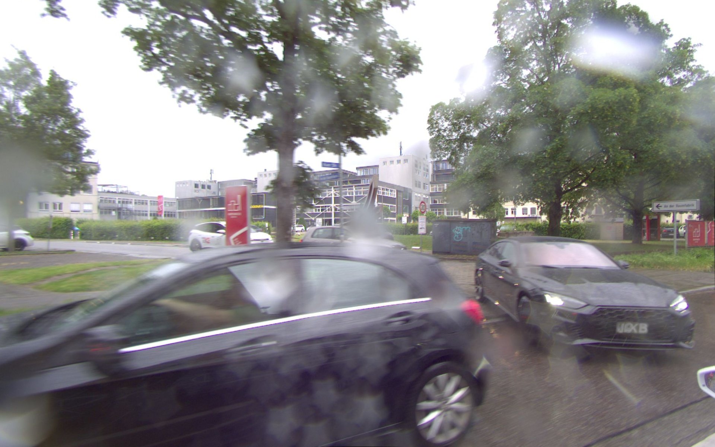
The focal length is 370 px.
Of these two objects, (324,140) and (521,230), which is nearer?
(324,140)

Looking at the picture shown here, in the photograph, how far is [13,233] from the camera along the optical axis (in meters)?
19.9

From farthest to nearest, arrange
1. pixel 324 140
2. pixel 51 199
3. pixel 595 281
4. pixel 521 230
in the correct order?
1. pixel 51 199
2. pixel 521 230
3. pixel 324 140
4. pixel 595 281

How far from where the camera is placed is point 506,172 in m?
19.8

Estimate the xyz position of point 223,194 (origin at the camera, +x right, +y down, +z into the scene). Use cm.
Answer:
(-446, -100, 1202)

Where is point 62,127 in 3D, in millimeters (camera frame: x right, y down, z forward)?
(-13670, -4374, 16850)

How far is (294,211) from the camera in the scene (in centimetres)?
733

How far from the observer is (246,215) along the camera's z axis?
11.7m

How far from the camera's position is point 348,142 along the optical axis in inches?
311

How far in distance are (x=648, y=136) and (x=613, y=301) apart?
46.5 feet

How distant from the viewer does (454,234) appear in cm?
1829

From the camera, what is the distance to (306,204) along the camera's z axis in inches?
291

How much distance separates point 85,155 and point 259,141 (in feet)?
54.2

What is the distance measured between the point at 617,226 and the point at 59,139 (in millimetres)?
43140

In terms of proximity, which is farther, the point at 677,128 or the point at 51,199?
the point at 51,199

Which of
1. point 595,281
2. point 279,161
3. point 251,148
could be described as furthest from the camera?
point 251,148

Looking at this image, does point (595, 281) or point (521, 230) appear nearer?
point (595, 281)

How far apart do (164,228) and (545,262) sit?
38552 millimetres

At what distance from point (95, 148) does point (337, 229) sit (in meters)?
16.3

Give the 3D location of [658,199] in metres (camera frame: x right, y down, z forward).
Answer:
(12.29, -1.07, 15.10)

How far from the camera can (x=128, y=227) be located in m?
40.1

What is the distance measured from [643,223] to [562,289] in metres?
14.2

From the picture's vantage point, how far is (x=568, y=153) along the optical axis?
18.4m
